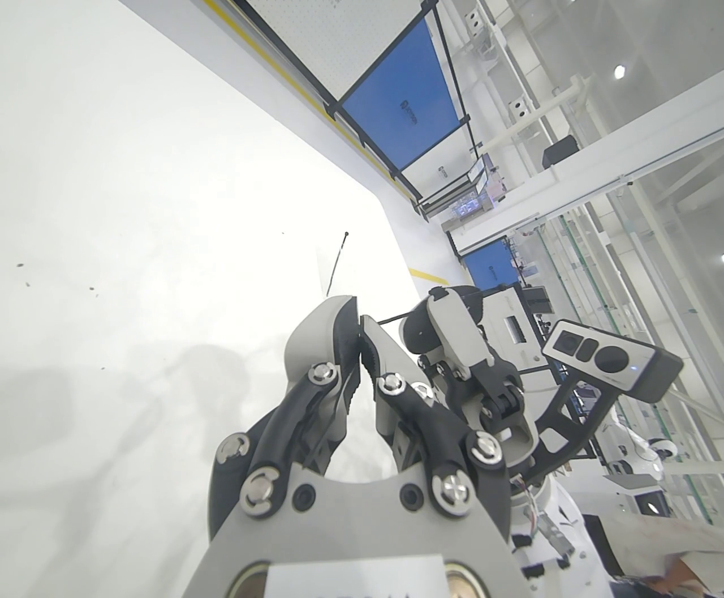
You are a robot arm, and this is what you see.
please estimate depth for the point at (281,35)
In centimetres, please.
Somewhere near 159.9 cm.
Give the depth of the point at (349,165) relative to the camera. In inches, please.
About 81.4 in.
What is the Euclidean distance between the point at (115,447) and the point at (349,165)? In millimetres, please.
2327 mm
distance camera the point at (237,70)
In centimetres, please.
I'd estimate 134.5 cm.
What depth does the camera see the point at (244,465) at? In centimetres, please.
Its depth is about 6.7 cm.
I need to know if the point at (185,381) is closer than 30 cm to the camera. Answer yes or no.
Yes
